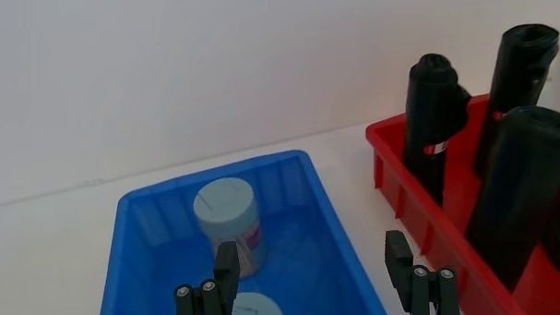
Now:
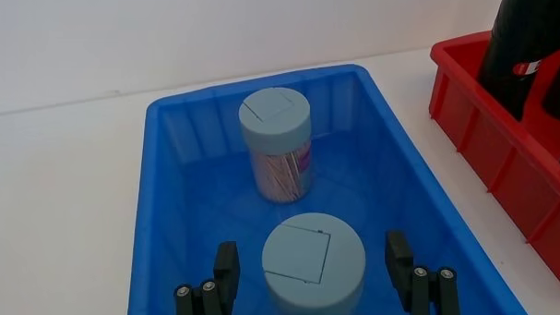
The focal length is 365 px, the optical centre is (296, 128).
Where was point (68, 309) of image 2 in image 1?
out of view
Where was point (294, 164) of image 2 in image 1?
[244, 244]
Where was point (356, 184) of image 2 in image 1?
[306, 255]
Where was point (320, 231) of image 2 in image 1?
[251, 308]
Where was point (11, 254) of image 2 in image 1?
out of view
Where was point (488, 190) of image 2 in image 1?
[421, 253]
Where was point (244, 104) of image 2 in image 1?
[199, 196]
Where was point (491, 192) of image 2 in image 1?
[424, 255]
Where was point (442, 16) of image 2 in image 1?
[384, 94]
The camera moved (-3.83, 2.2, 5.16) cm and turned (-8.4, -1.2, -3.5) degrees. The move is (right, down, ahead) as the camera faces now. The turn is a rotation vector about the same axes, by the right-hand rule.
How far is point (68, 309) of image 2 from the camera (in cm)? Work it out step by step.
In image 1: out of view, so can't triangulate
Depth ~ 24.0 cm
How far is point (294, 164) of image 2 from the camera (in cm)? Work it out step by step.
In image 1: (244, 244)
Lens distortion: small
Corrected for the turn = (244, 244) rotated by (8.4, 1.2, 3.5) degrees = (248, 184)
Parallax in x = 248 - 294 = -46 px
Pixels from centre = 248 - 296 = -48 px
Depth = (focal length * move right - pixels from centre * move ahead) / parallax = (365 * (-3.83) - (-48) * 5.16) / (-46) = (-1397.95 - (-247.68)) / (-46) = -1150.27 / (-46) = 25.0 cm
